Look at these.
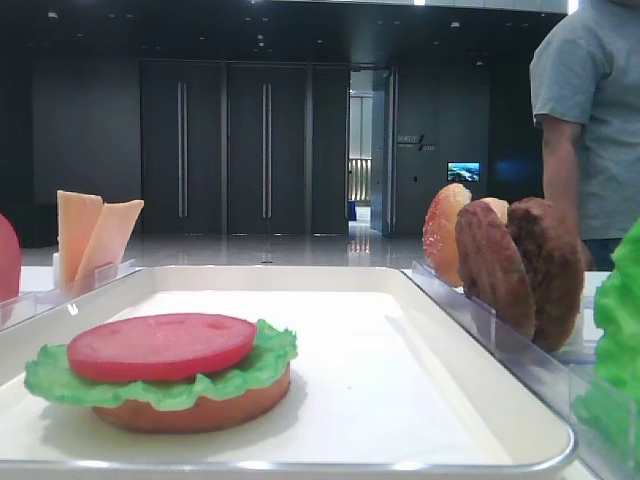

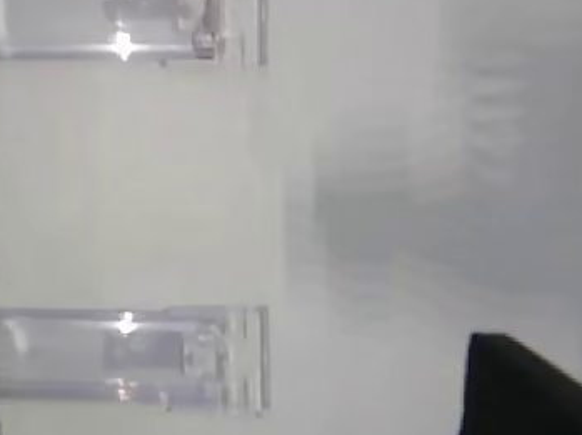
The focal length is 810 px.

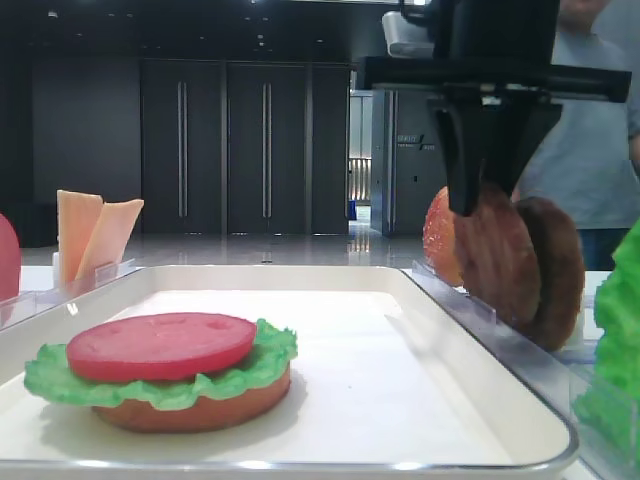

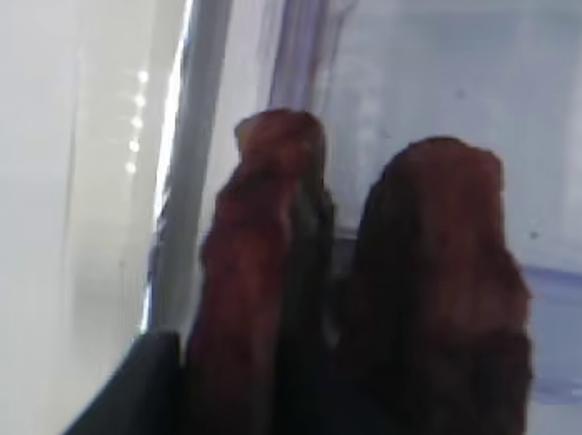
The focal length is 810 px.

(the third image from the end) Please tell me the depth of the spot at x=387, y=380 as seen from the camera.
Approximately 11.8 in.

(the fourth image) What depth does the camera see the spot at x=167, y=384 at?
Approximately 4.0 in.

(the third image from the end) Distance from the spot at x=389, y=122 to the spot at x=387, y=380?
Approximately 3.7 in.

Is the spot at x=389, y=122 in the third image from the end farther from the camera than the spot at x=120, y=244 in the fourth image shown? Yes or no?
Yes.

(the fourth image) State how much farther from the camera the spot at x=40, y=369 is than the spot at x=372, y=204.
Approximately 1.2 in.

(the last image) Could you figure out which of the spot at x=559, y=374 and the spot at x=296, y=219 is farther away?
The spot at x=559, y=374.

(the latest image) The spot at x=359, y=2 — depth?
Approximately 7.8 in.

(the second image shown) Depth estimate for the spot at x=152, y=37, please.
Approximately 11.3 in.

